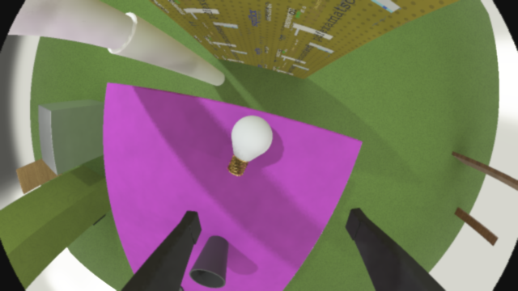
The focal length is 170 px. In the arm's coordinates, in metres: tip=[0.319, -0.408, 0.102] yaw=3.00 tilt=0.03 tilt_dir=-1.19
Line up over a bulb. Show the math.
Bulb: pixel (248, 142)
Where the gripper would land: (269, 152)
Offset right in the image ≈ -0.027 m
Offset up in the image ≈ 0.028 m
Image right, in the arm's axes = (cos(yaw), sin(yaw)) = (cos(3.00), sin(3.00)) = (-0.990, 0.141)
Image up, in the arm's axes = (-sin(yaw), cos(yaw)) = (-0.141, -0.990)
Move = offset right * image right + offset up * image up = -0.027 * (-0.990, 0.141) + 0.028 * (-0.141, -0.990) = (0.023, -0.032) m
Target = tip + move = (0.319, -0.408) + (0.023, -0.032) = (0.342, -0.440) m
Distance to move = sqrt(0.023^2 + (-0.032)^2) = 0.039 m
Already lined up (within 0.02 m)? 0.039 >= 0.02, so no
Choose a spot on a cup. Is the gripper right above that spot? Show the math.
Cup: pixel (211, 263)
Where the gripper would land: (269, 152)
Offset right in the image ≈ -0.095 m
Offset up in the image ≈ -0.175 m
Image right, in the arm's axes = (cos(yaw), sin(yaw)) = (cos(3.00), sin(3.00)) = (-0.990, 0.141)
Image up, in the arm's axes = (-sin(yaw), cos(yaw)) = (-0.141, -0.990)
Move = offset right * image right + offset up * image up = -0.095 * (-0.990, 0.141) + (-0.175) * (-0.141, -0.990) = (0.119, 0.160) m
Target = tip + move = (0.319, -0.408) + (0.119, 0.160) = (0.438, -0.248) m
Distance to move = sqrt(0.119^2 + 0.160^2) = 0.199 m
Lined up (within 0.02 m)? 0.199 >= 0.02, so no
